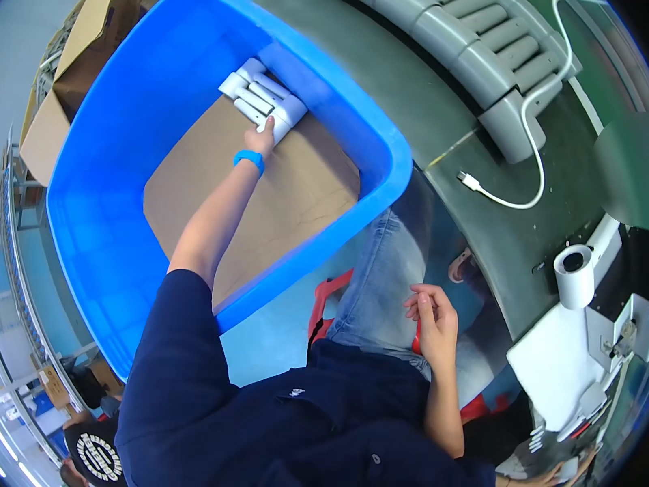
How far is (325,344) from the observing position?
0.465 m

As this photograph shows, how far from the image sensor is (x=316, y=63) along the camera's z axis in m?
0.180

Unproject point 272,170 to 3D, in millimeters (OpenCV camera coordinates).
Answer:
(-114, -161, 525)

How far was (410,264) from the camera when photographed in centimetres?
44.2

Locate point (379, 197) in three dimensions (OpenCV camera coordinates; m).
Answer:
(0.044, -0.037, 0.195)

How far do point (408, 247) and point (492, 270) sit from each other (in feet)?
0.724

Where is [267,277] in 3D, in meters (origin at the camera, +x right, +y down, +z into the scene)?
(-0.054, 0.032, 0.230)

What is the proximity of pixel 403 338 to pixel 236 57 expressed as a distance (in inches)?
27.31

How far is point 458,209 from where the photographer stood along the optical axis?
0.225 meters

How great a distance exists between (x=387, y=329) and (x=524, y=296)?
0.861 feet

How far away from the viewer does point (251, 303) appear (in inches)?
9.13

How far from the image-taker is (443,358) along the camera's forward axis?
0.277 m

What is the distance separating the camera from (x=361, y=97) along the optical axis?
0.591ft

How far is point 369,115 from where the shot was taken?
0.596 feet

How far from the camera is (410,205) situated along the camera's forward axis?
44.4cm

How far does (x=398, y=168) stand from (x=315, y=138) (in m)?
0.366
